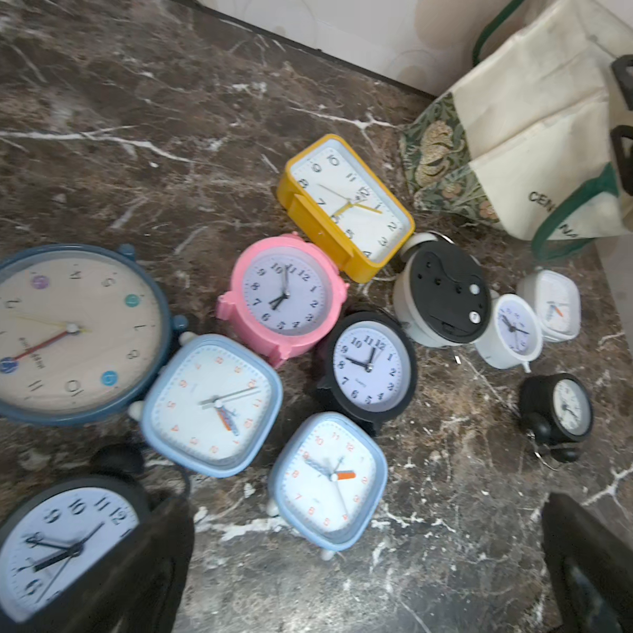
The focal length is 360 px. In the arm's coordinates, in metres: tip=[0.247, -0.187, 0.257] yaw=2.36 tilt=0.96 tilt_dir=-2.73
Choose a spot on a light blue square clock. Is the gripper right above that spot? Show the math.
Light blue square clock: pixel (330, 471)
Spot straight below the gripper: (230, 489)
Offset right in the image ≈ 0.078 m
Offset up in the image ≈ 0.012 m
Image right, in the arm's axes = (cos(yaw), sin(yaw)) = (cos(2.36), sin(2.36)) = (-0.710, 0.704)
Image up, in the arm's axes = (-sin(yaw), cos(yaw)) = (-0.704, -0.710)
Move = offset right · image right + offset up · image up = 0.078 · (-0.710, 0.704) + 0.012 · (-0.704, -0.710) = (-0.064, 0.046) m
New position = tip + move = (0.247, -0.187) + (-0.064, 0.046) = (0.183, -0.141) m
Length of the move = √((-0.064)² + 0.046²) = 0.079 m
Lined up (within 0.02 m)? 0.079 ≥ 0.02, so no
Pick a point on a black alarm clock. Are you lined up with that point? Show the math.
Black alarm clock: pixel (365, 365)
Spot straight below the gripper: (230, 489)
Offset right in the image ≈ 0.111 m
Offset up in the image ≈ 0.104 m
Image right, in the arm's axes = (cos(yaw), sin(yaw)) = (cos(2.36), sin(2.36)) = (-0.710, 0.704)
Image up, in the arm's axes = (-sin(yaw), cos(yaw)) = (-0.704, -0.710)
Move = offset right · image right + offset up · image up = 0.111 · (-0.710, 0.704) + 0.104 · (-0.704, -0.710) = (-0.152, 0.004) m
New position = tip + move = (0.247, -0.187) + (-0.152, 0.004) = (0.095, -0.183) m
Length of the move = √((-0.152)² + 0.004²) = 0.152 m
Lined up (within 0.02 m)? 0.152 ≥ 0.02, so no
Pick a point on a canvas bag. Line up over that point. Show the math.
Canvas bag: pixel (506, 150)
Spot straight below the gripper: (230, 489)
Offset right in the image ≈ 0.246 m
Offset up in the image ≈ 0.341 m
Image right, in the arm's axes = (cos(yaw), sin(yaw)) = (cos(2.36), sin(2.36)) = (-0.710, 0.704)
Image up, in the arm's axes = (-sin(yaw), cos(yaw)) = (-0.704, -0.710)
Move = offset right · image right + offset up · image up = 0.246 · (-0.710, 0.704) + 0.341 · (-0.704, -0.710) = (-0.415, -0.069) m
New position = tip + move = (0.247, -0.187) + (-0.415, -0.069) = (-0.168, -0.256) m
Length of the move = √((-0.415)² + (-0.069)²) = 0.421 m
Lined up to begin with (within 0.02 m)? 0.421 ≥ 0.02, so no
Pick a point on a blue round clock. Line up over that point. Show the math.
Blue round clock: pixel (63, 324)
Spot straight below the gripper: (230, 489)
Offset right in the image ≈ -0.134 m
Offset up in the image ≈ 0.105 m
Image right, in the arm's axes = (cos(yaw), sin(yaw)) = (cos(2.36), sin(2.36)) = (-0.710, 0.704)
Image up, in the arm's axes = (-sin(yaw), cos(yaw)) = (-0.704, -0.710)
Move = offset right · image right + offset up · image up = -0.134 · (-0.710, 0.704) + 0.105 · (-0.704, -0.710) = (0.021, -0.169) m
New position = tip + move = (0.247, -0.187) + (0.021, -0.169) = (0.268, -0.356) m
Length of the move = √(0.021² + (-0.169)²) = 0.170 m
Lined up to begin with (within 0.02 m)? 0.170 ≥ 0.02, so no
